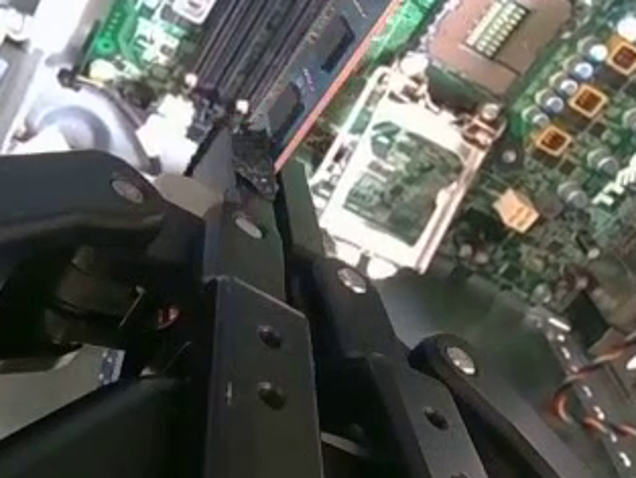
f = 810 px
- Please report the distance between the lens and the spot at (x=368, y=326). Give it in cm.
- around 11.9 cm
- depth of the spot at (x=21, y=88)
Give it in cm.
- around 24.4 cm
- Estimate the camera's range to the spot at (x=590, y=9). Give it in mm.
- around 285 mm
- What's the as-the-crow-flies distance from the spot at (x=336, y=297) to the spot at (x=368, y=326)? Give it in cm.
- around 0.7 cm
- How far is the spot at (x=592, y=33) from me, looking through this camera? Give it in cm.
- around 29.0 cm
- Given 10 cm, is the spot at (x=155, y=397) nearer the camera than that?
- yes
